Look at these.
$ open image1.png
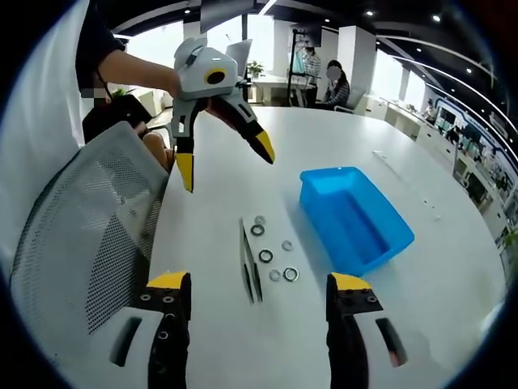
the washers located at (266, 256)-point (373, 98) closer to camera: the washers located at (266, 256)
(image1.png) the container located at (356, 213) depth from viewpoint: 10.0 inches
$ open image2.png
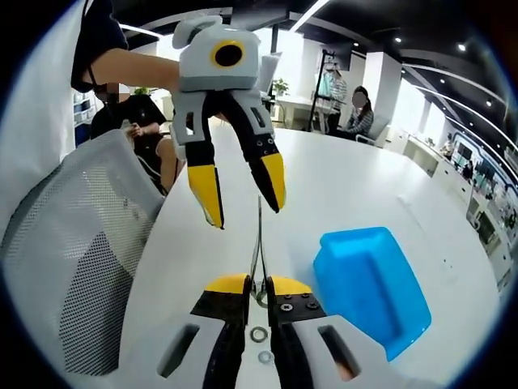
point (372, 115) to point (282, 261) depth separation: 53.1 inches
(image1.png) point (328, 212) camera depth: 7.7 inches
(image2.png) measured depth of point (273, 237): 9.4 inches
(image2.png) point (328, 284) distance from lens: 6.4 inches
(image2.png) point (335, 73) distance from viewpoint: 58.6 inches
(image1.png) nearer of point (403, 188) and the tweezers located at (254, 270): the tweezers located at (254, 270)
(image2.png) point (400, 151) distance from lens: 83.7 inches
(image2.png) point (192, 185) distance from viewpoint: 4.6 inches
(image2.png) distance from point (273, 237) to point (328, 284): 4.1 inches
